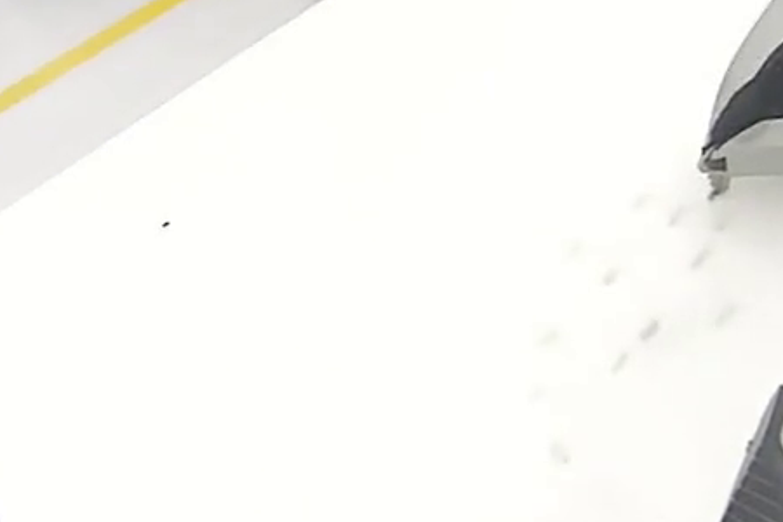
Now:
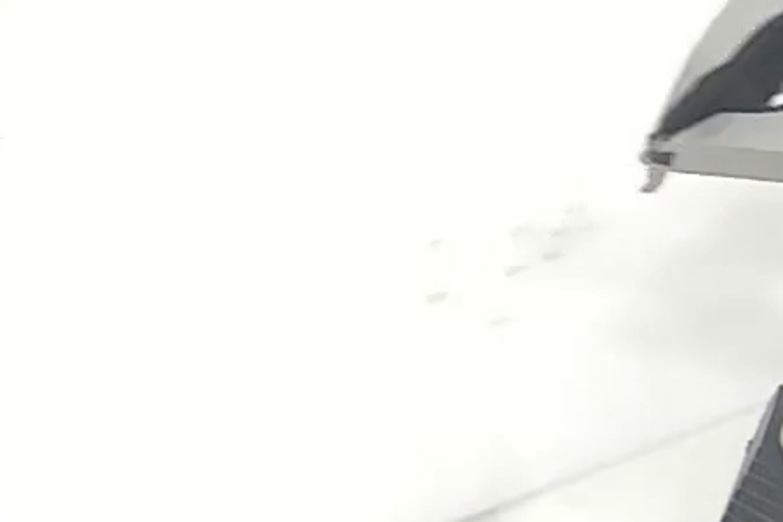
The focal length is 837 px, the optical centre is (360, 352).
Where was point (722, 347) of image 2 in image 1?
out of view
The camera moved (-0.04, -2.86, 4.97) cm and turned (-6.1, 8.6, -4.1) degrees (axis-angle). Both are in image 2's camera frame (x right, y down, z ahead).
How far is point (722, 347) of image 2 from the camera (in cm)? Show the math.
Same point in image 1: out of view, so can't triangulate
Estimated depth: about 28.0 cm
